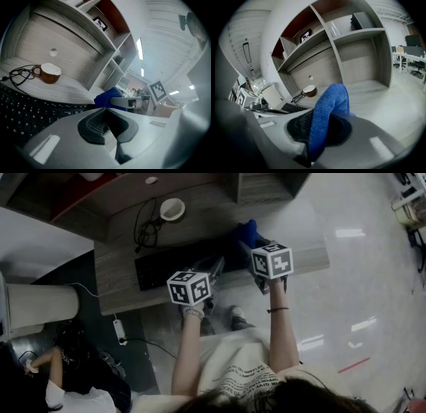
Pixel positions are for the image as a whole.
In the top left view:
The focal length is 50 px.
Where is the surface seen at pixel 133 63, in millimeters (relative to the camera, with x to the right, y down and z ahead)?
(2370, -1658, 3594)

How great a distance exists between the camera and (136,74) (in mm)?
4912

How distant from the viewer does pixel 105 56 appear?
0.334 metres

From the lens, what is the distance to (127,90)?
2.425 meters

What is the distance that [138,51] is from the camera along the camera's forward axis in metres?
0.437

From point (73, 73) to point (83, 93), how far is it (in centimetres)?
18.8

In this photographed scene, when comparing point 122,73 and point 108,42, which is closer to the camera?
point 108,42

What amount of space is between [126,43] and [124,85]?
2.273 metres

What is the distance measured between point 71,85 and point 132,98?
321mm

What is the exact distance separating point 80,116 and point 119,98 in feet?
0.391

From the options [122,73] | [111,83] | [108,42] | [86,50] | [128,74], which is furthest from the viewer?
[128,74]

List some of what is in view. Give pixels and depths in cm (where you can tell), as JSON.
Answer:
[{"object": "cloth", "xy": [106, 98], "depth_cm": 17.3}, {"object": "keys", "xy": [19, 112]}]

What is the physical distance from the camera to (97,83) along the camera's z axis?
1.752 ft

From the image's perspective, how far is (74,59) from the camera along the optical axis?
0.293 m

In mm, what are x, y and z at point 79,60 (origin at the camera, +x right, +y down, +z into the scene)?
(-188, -172, 315)

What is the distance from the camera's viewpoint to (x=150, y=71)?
2743 millimetres

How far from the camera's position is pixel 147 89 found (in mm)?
130

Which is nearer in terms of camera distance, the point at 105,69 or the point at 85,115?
the point at 85,115
